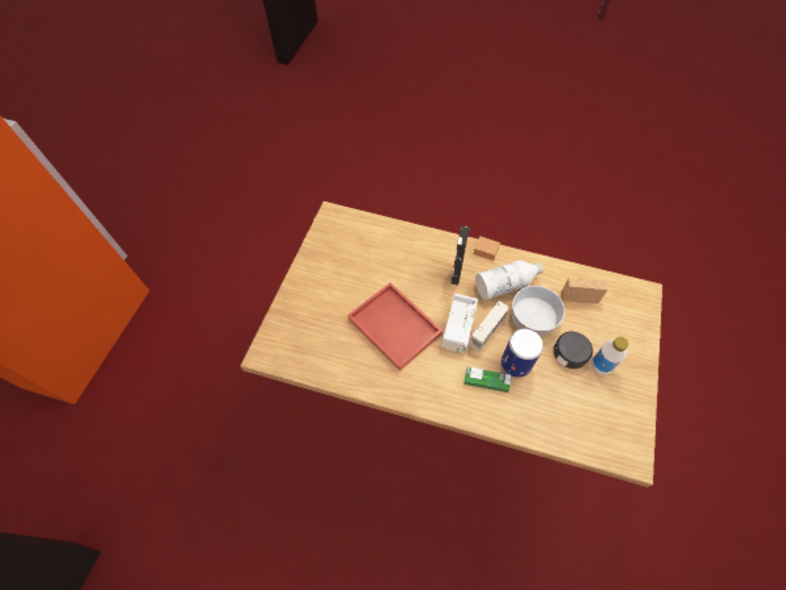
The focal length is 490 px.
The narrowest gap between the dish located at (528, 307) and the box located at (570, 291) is 2.7 cm.
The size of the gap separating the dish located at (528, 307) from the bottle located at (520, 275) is 1.1 cm.
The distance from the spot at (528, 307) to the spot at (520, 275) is 8.5 cm.
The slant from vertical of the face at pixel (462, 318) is 90°.
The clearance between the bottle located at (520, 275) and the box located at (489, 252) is 4.6 cm.
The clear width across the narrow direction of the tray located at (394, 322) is 12.5 cm.
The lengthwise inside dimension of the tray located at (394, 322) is 17.2 cm.
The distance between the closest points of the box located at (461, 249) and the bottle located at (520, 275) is 3.8 cm.
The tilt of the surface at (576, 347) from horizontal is 0°.
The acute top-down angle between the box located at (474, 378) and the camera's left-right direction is 12°.
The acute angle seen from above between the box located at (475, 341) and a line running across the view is 51°.
